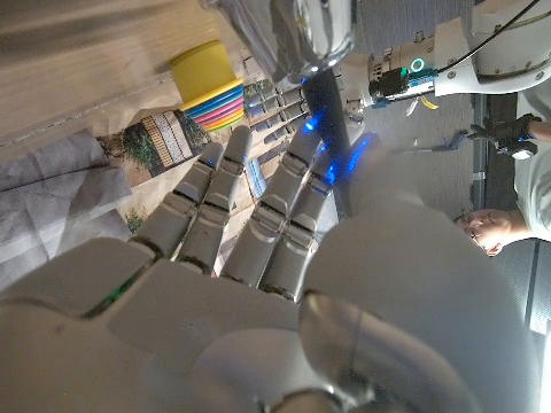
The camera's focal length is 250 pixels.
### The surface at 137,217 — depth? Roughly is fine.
60 centimetres

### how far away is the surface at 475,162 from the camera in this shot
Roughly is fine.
180 centimetres

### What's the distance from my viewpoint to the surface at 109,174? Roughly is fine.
57 centimetres

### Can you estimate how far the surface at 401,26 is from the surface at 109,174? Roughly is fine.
193 centimetres

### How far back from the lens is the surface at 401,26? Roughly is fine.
174 centimetres

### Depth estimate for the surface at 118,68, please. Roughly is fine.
20 centimetres

